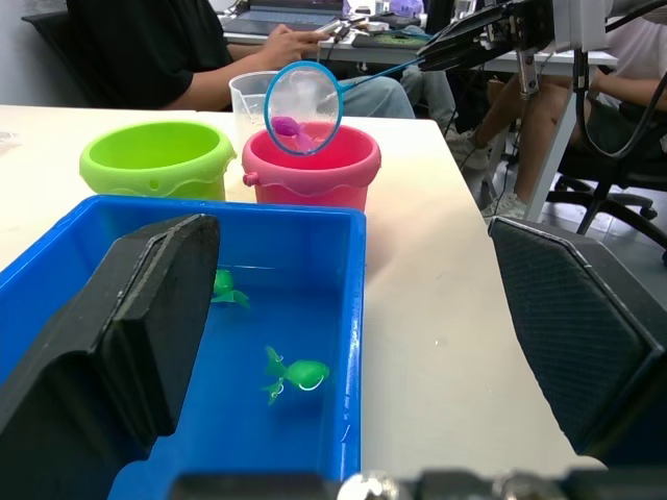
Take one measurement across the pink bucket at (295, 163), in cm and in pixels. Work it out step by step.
Physical size ≈ 10.5 cm
Endpoints: (242, 159), (378, 170)
Apparent size = sqrt((378 - 242)^2 + (170 - 159)^2) = 136 px
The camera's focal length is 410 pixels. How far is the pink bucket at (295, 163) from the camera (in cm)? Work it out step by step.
Distance from the camera = focal length * physical size / apparent size = 410 * 10.5 / 136 = 31.7 cm
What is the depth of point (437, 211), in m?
0.421
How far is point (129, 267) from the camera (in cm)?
6.5
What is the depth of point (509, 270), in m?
0.092
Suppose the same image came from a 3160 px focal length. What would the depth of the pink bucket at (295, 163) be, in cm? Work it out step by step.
Distance from the camera = focal length * physical size / apparent size = 3160 * 10.5 / 136 = 244.0 cm
